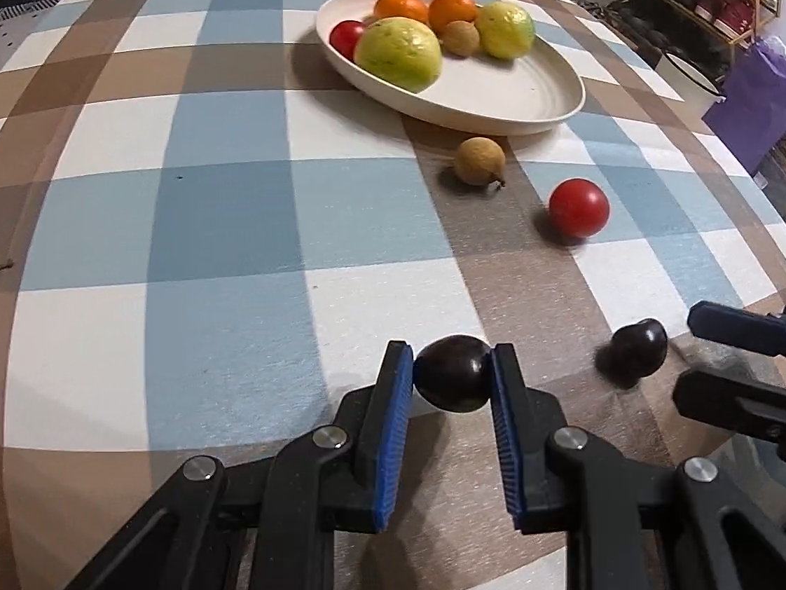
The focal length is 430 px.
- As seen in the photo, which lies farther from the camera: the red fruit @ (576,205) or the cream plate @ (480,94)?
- The cream plate sits farther back.
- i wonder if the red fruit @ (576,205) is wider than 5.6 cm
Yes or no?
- No.
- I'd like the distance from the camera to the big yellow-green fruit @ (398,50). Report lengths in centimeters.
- Roughly 21.0 cm.
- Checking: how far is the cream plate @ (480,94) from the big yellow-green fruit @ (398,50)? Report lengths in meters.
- Around 0.087 m.
